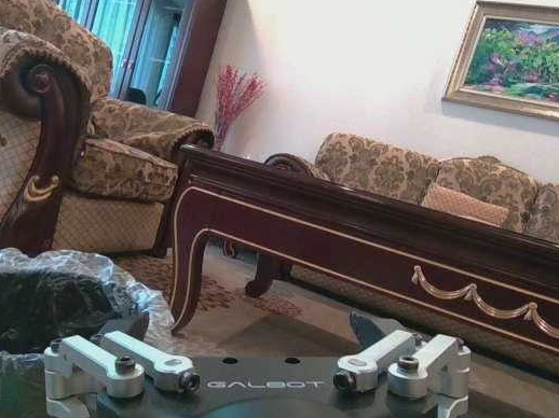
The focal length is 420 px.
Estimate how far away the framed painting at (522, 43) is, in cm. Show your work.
Actual size ≈ 66.5 cm
Edges: (511, 111), (529, 5)
Size in pixels = √((529 − 511)² + (111 − 5)²) = 108 px
Distance from the camera = focal length × actual size / size in pixels = 420 × 66.5 / 108 = 258.6 cm
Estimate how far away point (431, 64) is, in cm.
285.2
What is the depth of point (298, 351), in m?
1.312
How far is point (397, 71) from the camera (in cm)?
293.4
